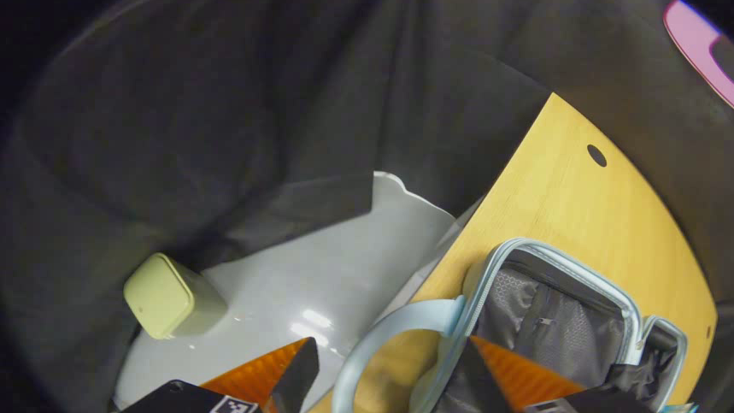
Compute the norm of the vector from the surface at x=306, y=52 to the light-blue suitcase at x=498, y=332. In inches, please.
22.2
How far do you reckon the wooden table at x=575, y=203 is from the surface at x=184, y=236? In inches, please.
30.8
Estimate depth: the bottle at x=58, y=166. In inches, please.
Not found.
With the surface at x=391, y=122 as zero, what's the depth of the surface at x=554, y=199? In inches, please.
-21.6
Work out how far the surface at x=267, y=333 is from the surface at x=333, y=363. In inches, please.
9.6
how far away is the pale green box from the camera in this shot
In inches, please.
20.5
